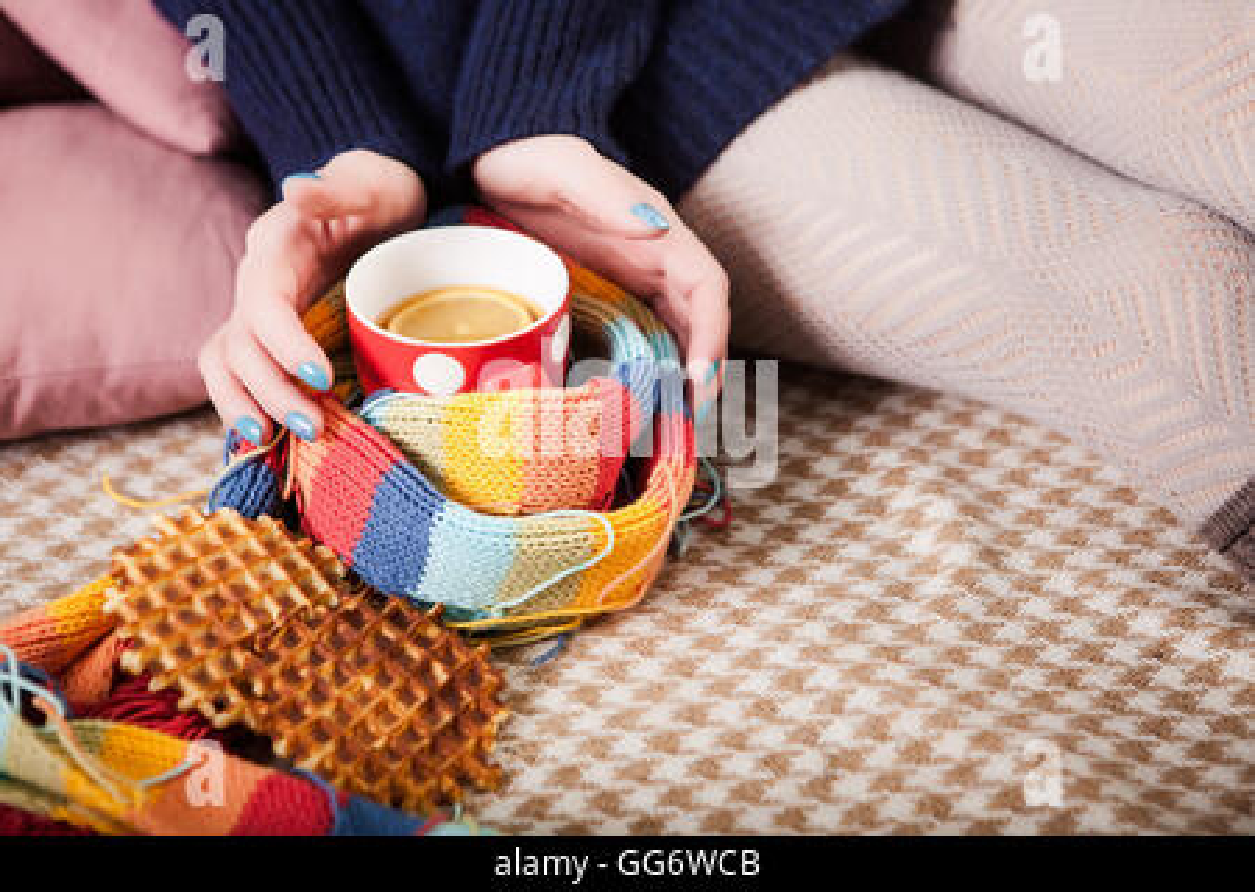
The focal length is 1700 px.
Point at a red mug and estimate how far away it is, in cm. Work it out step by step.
Pixel: (458, 271)
Edges: (350, 313), (567, 310)
Span in the image = √((567 − 350)² + (313 − 310)²) = 217 px
True span ≈ 9.0 cm
Depth = focal length × true span ÷ span in the image = 1700 × 9.0 ÷ 217 = 70.5 cm
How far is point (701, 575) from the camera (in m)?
0.743
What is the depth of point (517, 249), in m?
0.717
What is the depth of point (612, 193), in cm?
73.8
